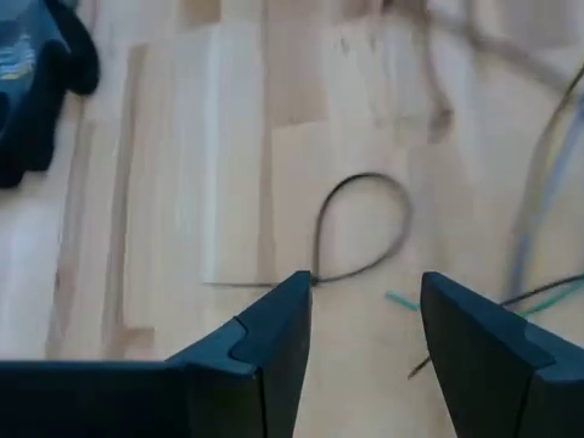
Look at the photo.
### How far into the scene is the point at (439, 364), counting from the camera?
8.8 centimeters

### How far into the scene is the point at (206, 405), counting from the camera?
3.6 centimeters

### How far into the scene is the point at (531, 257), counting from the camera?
22.0 centimeters

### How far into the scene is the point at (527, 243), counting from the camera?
22.2 centimeters

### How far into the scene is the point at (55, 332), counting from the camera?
30.3 centimeters

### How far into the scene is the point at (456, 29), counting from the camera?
27.3 centimeters

